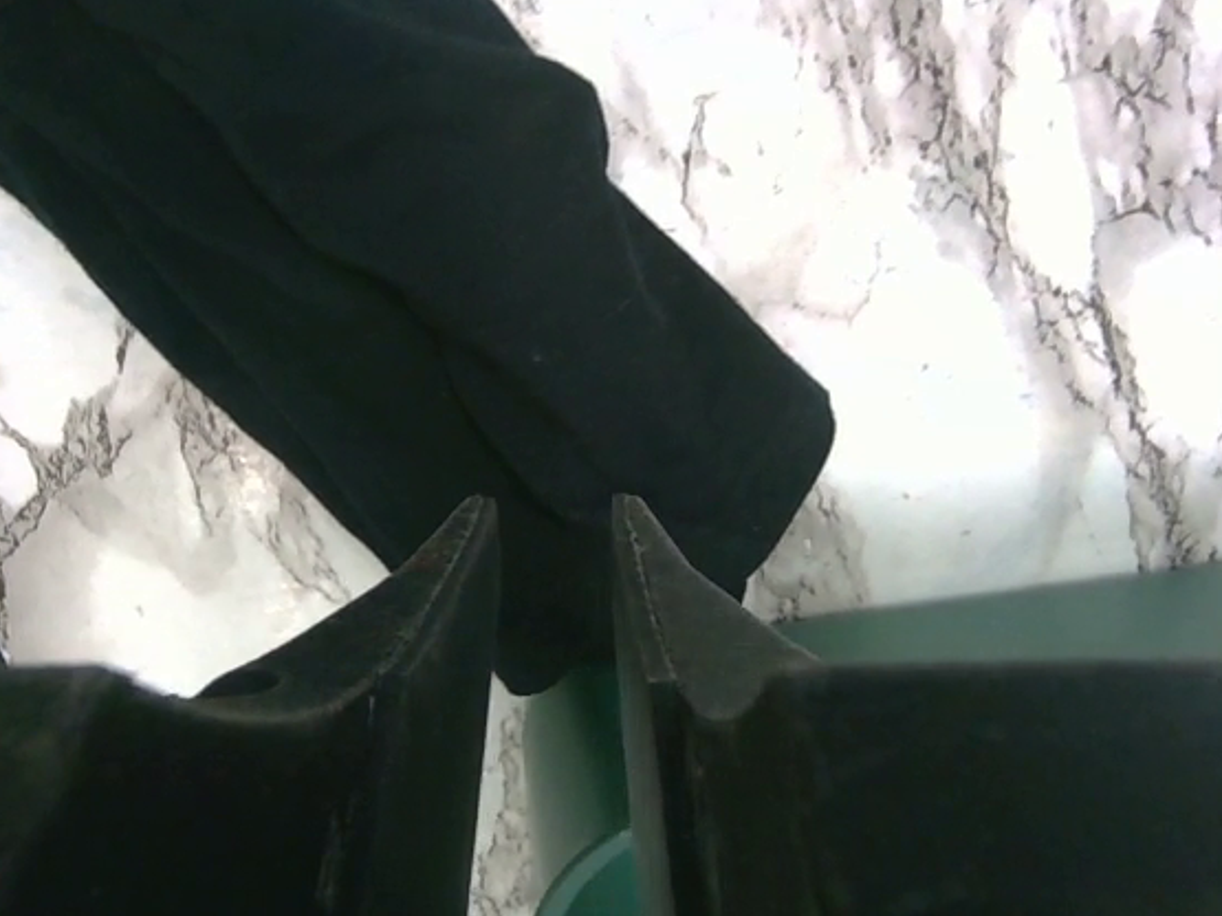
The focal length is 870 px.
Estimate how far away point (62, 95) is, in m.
0.156
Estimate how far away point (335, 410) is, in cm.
17.6
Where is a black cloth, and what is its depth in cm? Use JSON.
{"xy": [263, 104], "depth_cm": 15.4}
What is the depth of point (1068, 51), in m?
0.228
